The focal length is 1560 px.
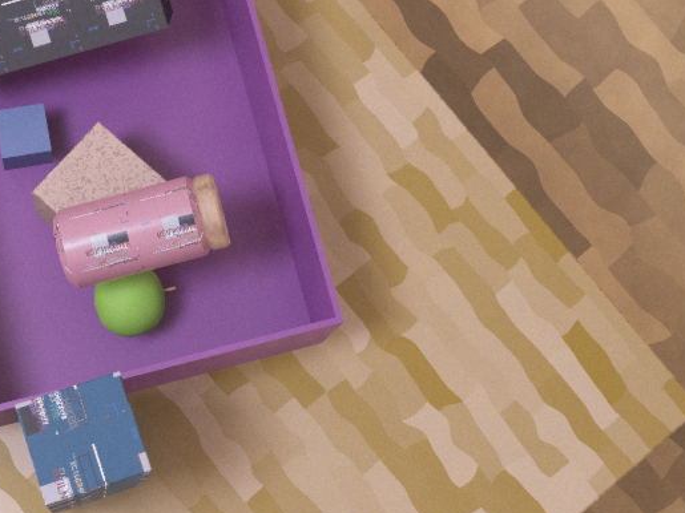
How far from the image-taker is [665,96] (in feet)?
6.913

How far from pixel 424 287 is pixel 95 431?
1.232ft

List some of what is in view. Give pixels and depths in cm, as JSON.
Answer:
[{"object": "box", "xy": [47, 9], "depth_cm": 121.9}, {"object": "jar", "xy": [140, 230], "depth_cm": 117.3}]

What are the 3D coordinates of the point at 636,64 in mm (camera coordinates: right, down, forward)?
(393, -257, 2110)

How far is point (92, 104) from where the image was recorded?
1.336 metres

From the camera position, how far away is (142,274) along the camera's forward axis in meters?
1.260

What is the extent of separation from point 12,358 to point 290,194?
267mm

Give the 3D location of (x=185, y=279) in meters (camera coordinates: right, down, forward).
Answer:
(-0.133, 0.020, 1.319)

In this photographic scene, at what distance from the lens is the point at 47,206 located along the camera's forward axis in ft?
4.074

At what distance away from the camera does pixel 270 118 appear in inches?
50.26

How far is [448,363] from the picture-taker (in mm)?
1344

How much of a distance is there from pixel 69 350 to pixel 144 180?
0.529 ft

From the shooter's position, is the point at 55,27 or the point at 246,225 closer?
the point at 55,27

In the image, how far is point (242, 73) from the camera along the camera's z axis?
4.443ft

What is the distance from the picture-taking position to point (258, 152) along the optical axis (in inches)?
53.17

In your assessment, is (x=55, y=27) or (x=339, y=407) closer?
(x=55, y=27)

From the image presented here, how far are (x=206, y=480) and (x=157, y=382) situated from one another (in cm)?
9.4
